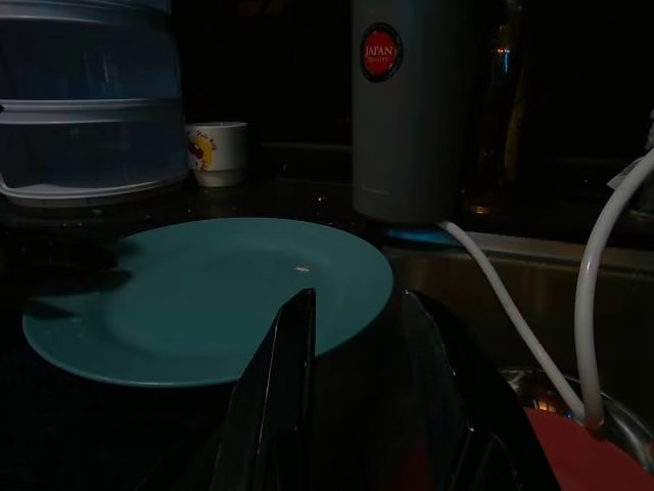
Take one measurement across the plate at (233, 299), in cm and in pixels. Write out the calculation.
Physical size ~ 19.4 cm
Edges: (23, 323), (393, 282)
Size in the image = sqrt((393 - 23)**2 + (323 - 282)**2) = 372 px
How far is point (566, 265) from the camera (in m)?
0.39
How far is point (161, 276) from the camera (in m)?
0.28
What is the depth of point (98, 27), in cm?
43.8
